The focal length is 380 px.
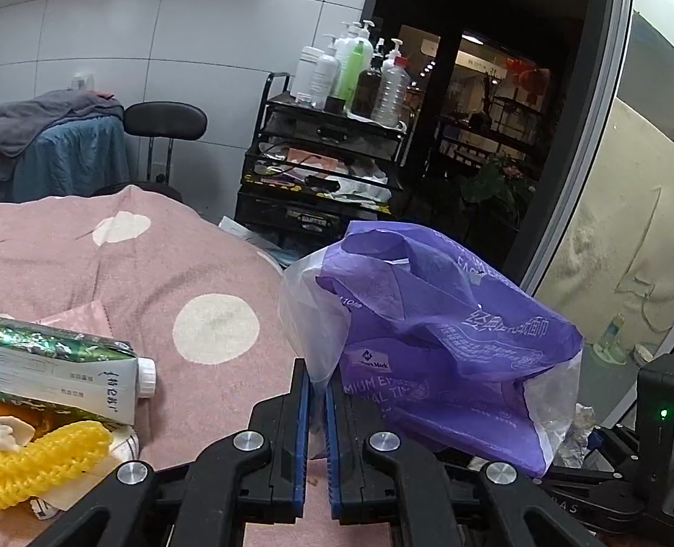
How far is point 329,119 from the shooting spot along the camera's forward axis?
0.814 meters

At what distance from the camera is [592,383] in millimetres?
1472

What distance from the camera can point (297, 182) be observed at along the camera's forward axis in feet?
2.453

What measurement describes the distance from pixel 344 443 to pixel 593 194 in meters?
1.761

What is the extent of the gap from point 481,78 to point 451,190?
2.574 m

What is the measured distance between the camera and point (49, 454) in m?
0.129

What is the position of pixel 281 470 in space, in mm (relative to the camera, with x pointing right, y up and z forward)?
(-11, -41, 70)

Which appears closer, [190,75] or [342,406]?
[342,406]

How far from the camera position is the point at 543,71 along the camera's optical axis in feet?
11.847

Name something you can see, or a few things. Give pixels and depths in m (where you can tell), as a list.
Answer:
- pink dotted blanket (85,256): 0.294 m
- yellow spiral band (36,466)
- purple plastic bag (445,347): 0.126 m
- green-and-white milk carton (55,369): 0.167 m

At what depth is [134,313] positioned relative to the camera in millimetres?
264

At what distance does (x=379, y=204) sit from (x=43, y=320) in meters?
0.662

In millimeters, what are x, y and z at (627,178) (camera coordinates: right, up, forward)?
(1368, 441, 1318)

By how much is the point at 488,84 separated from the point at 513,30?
79.2 centimetres

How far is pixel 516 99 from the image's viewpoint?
12.536 ft

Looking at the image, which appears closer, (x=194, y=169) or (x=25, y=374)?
(x=25, y=374)

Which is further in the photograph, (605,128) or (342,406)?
(605,128)

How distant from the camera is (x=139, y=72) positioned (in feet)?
3.667
